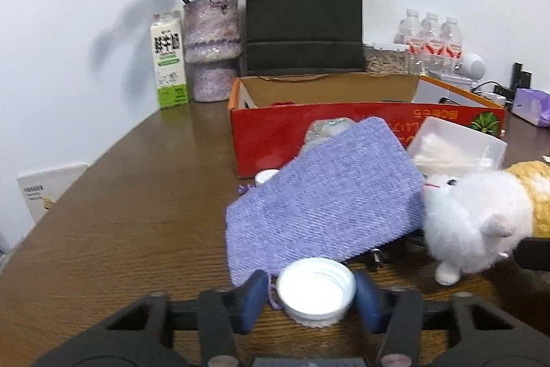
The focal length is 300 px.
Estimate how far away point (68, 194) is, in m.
0.279
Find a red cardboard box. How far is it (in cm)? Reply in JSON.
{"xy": [273, 137], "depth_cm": 26.7}
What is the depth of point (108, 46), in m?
0.587
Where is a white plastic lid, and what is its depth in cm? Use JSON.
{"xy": [315, 292], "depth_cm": 14.7}
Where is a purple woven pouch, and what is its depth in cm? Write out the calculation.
Position in the image: (327, 211)
Edges: (225, 246), (413, 164)
Apparent size = √((413 − 225)² + (246 − 164)²) = 205 px
Real size ≈ 14.0 cm
Depth = focal length × real size / apparent size = 300 × 14.0 / 205 = 20.5 cm
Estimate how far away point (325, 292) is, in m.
0.147
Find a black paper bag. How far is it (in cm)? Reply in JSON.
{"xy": [304, 14], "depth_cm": 53.7}
